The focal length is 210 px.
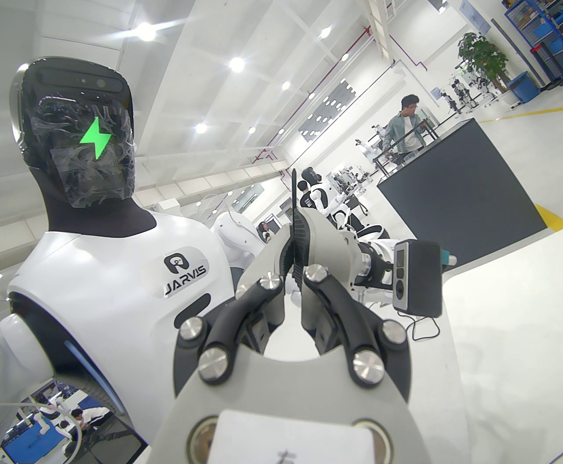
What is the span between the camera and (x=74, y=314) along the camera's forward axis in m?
0.225

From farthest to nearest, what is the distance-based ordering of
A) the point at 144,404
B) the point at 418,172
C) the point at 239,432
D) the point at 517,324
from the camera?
the point at 418,172 > the point at 517,324 > the point at 144,404 > the point at 239,432

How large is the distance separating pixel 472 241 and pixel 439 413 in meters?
1.466

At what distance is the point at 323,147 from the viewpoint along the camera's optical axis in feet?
22.180

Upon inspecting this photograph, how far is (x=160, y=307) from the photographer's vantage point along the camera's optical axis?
0.277 metres

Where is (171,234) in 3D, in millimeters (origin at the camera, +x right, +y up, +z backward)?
(-209, -24, -360)

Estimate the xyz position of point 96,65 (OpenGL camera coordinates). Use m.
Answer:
(-0.300, 0.237, -0.283)

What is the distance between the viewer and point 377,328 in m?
0.073

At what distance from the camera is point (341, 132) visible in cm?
650.1

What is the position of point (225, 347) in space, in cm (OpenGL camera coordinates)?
(-2.0, -3.9, -6.3)

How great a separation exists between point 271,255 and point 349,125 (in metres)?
7.172

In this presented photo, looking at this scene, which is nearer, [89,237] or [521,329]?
[89,237]

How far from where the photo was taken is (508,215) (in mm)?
1278

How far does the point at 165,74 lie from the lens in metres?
3.220

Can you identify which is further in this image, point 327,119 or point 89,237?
point 327,119

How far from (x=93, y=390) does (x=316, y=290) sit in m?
0.388

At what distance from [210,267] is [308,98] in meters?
7.511

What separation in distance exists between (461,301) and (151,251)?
692 millimetres

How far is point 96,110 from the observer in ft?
0.964

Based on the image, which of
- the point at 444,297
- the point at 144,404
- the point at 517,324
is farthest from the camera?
the point at 444,297

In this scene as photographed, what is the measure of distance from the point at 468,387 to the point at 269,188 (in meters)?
6.386

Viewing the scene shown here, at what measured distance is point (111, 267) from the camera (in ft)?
0.894

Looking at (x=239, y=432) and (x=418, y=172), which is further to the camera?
(x=418, y=172)
